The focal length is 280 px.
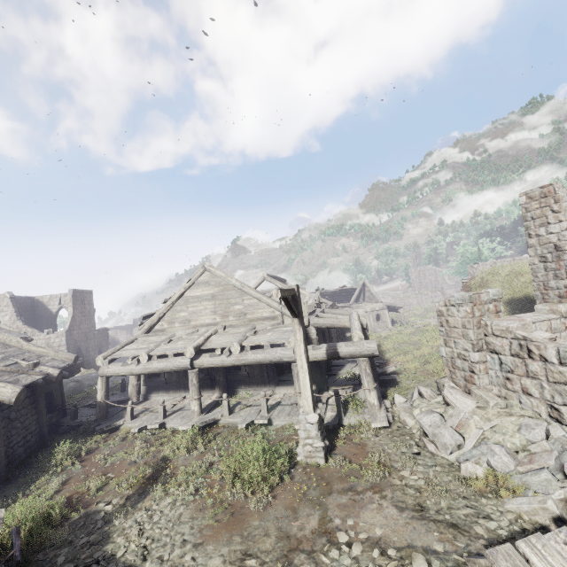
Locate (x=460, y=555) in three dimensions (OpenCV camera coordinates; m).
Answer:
(2.87, 4.41, 4.61)

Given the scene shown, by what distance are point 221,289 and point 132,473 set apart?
7.68 metres

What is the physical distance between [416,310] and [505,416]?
39.8 meters

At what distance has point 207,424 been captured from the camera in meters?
10.8

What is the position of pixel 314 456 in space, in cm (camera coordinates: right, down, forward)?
(84, 463, 757)

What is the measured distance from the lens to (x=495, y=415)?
24.2 feet

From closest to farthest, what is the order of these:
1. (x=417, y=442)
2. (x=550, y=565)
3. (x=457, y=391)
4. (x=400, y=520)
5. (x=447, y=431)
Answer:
(x=550, y=565)
(x=400, y=520)
(x=447, y=431)
(x=417, y=442)
(x=457, y=391)

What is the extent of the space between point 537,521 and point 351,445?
4.13 meters

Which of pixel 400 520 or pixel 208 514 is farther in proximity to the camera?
pixel 208 514

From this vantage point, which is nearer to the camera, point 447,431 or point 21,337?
point 447,431

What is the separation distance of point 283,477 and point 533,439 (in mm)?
5925

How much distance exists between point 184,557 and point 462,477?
19.2ft

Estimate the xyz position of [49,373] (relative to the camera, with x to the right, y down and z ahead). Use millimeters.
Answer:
(-9396, 3606, 11367)

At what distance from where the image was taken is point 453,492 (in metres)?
5.96

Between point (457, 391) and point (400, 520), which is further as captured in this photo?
point (457, 391)

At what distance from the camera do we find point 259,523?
19.1 feet

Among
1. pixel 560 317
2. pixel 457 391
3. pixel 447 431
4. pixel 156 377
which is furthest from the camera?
pixel 156 377

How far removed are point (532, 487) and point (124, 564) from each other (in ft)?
26.0

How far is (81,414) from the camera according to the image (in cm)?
1352

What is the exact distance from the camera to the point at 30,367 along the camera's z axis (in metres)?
11.2

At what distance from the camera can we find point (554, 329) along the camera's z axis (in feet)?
31.2

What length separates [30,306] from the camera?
98.2 ft

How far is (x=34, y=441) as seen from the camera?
35.0 ft
